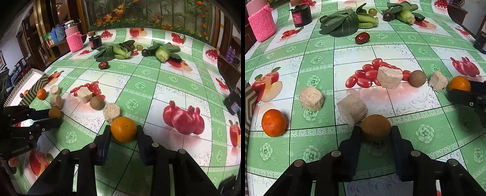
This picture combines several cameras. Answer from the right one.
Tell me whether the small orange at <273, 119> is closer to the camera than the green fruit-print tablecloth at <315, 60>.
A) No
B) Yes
B)
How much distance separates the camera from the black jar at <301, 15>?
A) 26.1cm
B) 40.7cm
A)
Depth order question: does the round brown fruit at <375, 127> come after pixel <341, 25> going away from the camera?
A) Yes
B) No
B)
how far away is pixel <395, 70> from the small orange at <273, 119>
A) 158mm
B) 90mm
A)
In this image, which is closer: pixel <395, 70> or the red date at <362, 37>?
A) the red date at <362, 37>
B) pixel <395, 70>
B)
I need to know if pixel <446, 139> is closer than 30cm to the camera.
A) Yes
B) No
A)
